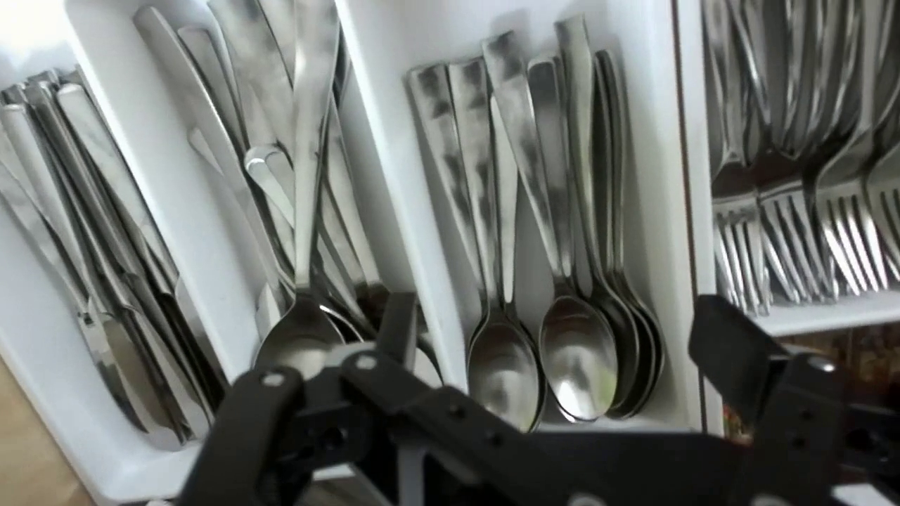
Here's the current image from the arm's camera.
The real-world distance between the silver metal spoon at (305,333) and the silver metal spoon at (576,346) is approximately 146 mm.
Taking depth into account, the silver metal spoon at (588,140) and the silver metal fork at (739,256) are 88 mm apart.
